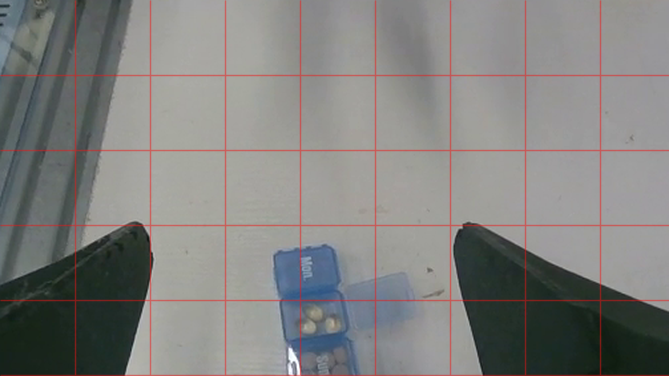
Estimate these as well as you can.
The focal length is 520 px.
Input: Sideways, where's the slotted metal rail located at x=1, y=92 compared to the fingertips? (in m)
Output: 0.239 m to the left, roughly.
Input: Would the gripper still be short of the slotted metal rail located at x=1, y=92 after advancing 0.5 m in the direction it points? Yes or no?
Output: No.
